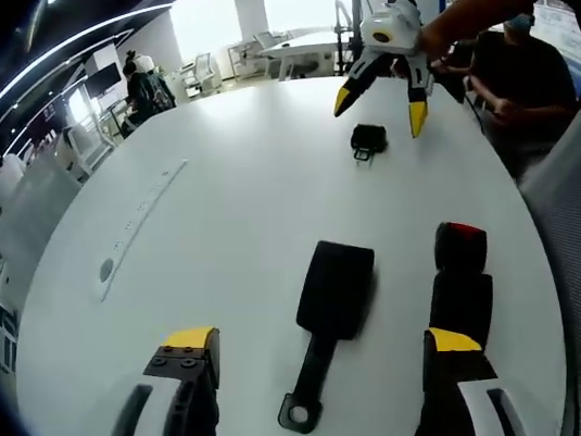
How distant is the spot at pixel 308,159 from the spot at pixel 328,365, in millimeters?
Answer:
266 millimeters
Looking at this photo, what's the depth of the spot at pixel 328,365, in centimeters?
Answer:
15.1 centimeters
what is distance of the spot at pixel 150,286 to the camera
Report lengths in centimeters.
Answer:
23.7 centimeters
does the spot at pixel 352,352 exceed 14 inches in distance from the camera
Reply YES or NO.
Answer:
NO
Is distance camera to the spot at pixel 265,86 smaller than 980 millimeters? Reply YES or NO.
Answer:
YES
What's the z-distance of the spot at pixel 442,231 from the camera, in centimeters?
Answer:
17.8 centimeters
